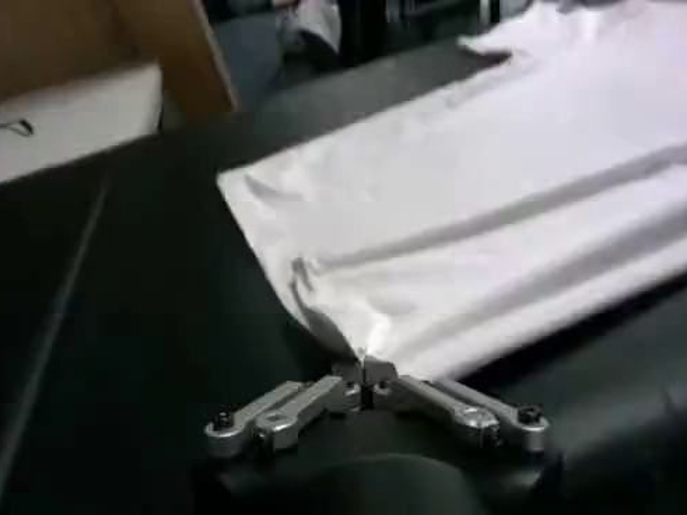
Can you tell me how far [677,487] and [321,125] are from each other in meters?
0.457

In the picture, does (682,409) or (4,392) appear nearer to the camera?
(682,409)

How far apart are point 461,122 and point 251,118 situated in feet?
0.944

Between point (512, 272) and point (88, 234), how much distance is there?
400 millimetres

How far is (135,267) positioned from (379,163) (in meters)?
0.232

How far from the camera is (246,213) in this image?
0.399 metres

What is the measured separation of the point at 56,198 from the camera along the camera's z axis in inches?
21.44

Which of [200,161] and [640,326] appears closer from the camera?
[640,326]

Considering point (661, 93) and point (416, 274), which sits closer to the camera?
point (416, 274)

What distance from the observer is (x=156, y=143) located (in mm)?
607

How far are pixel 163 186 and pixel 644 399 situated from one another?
1.525 ft

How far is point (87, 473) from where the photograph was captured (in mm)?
246

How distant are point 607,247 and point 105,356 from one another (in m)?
0.327

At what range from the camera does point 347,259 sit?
0.307 m

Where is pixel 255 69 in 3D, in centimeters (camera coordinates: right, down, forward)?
(-73.5, -156.7, 382.7)

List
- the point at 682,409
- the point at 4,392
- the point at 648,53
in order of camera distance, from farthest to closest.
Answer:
the point at 648,53 → the point at 4,392 → the point at 682,409

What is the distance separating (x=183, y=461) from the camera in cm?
23.9

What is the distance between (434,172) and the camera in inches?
15.07

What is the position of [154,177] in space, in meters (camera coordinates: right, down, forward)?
(-0.218, -0.093, 0.528)

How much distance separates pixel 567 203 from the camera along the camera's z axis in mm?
321

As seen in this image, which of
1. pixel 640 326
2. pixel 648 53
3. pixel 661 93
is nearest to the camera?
pixel 640 326

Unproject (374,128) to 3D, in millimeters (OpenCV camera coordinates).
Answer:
(32, -133, 476)

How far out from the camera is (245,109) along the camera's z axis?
63.1 cm
